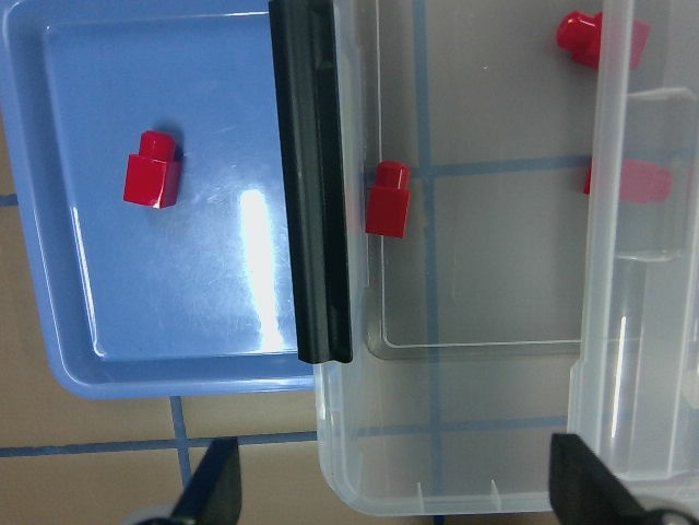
Seen from the camera, which is farther off, the spot at pixel (166, 454) or the spot at pixel (62, 133)?
The spot at pixel (166, 454)
Seen from the camera, which is farther off, the spot at pixel (140, 137) or the spot at pixel (58, 499)?
The spot at pixel (58, 499)
What distance is the spot at pixel (16, 481) from the camera at in metres?
0.484 meters
How far is the spot at pixel (135, 312) to the spot at pixel (62, 133) in metres?
0.158 meters
